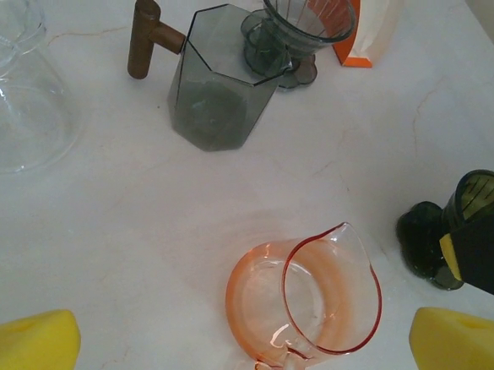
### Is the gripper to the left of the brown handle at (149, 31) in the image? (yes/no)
no

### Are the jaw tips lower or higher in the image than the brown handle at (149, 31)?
lower

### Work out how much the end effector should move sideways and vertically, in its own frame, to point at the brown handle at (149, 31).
7.5 cm left, 8.1 cm up

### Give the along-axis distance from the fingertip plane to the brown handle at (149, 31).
22.6 cm

